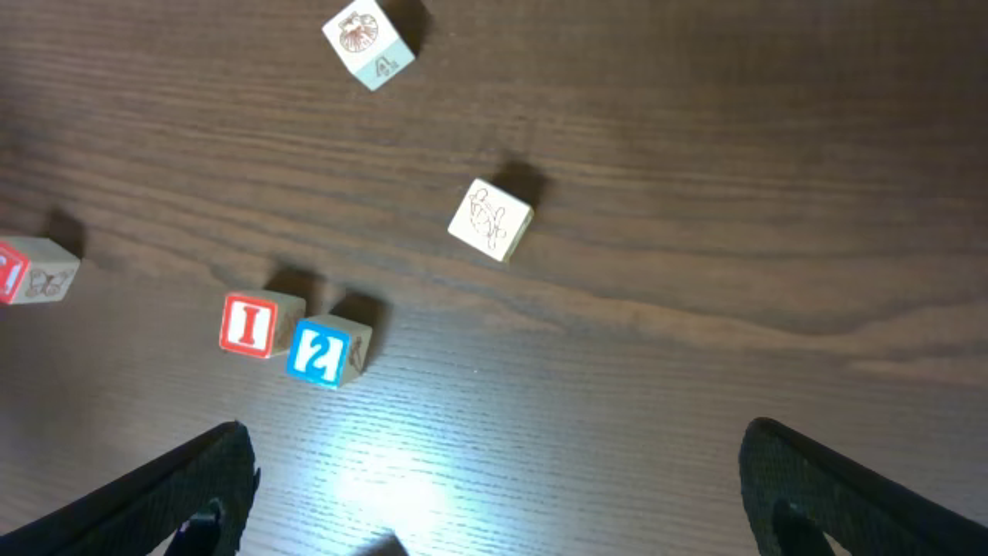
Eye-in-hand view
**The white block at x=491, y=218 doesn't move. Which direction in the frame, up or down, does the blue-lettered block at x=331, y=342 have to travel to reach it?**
up

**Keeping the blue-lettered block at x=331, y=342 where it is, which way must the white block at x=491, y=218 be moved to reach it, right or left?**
left

